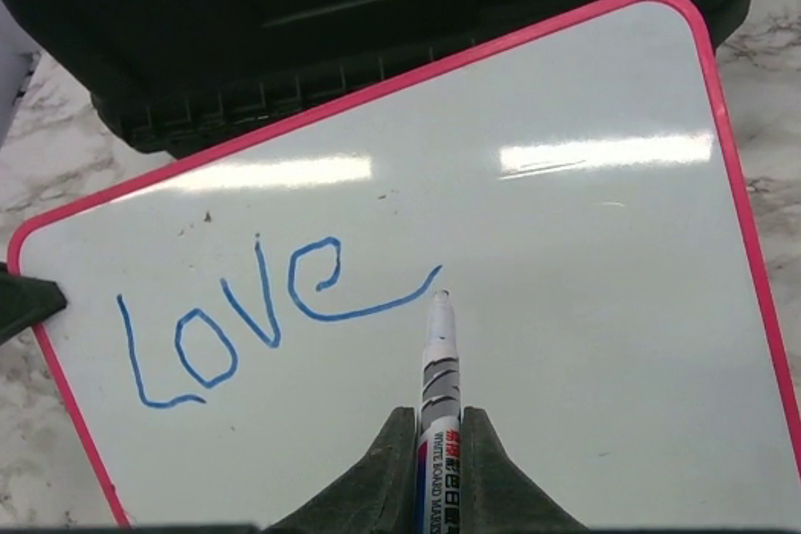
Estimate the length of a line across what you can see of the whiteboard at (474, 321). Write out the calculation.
Actual size ≈ 34.7 cm
Edges: (74, 419), (759, 252)
Apparent size = sqrt((759 - 74)^2 + (419 - 252)^2) = 705 px
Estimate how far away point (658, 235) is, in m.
0.26
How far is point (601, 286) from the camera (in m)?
0.27
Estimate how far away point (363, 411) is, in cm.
28.4
